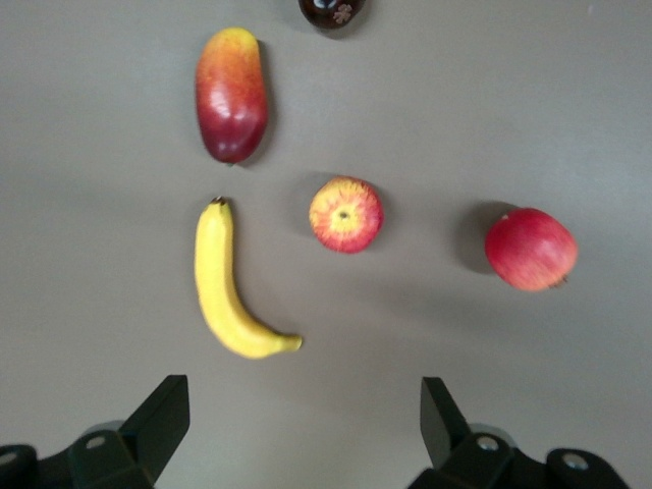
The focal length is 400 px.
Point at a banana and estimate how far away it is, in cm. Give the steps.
Location: (250, 338)
Opposite edges: (197, 226), (267, 355)
Apparent size = sqrt((267 - 197)^2 + (355 - 226)^2) = 147 px
True size ≈ 16.3 cm
Distance from the camera = focal length * true size / apparent size = 400 * 16.3 / 147 = 44.4 cm
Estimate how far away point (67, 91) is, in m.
0.414
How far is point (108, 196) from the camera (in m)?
0.441
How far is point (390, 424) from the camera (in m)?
0.487
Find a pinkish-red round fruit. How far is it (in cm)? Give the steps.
Location: (531, 250)
Opposite edges: (493, 226), (566, 274)
Apparent size = sqrt((566 - 493)^2 + (274 - 226)^2) = 87 px
True size ≈ 7.6 cm
Distance from the camera = focal length * true size / apparent size = 400 * 7.6 / 87 = 34.9 cm
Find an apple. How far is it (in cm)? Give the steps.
Location: (344, 214)
Opposite edges: (319, 241), (372, 188)
Apparent size = sqrt((372 - 319)^2 + (241 - 188)^2) = 75 px
True size ≈ 7.0 cm
Distance from the camera = focal length * true size / apparent size = 400 * 7.0 / 75 = 37.3 cm
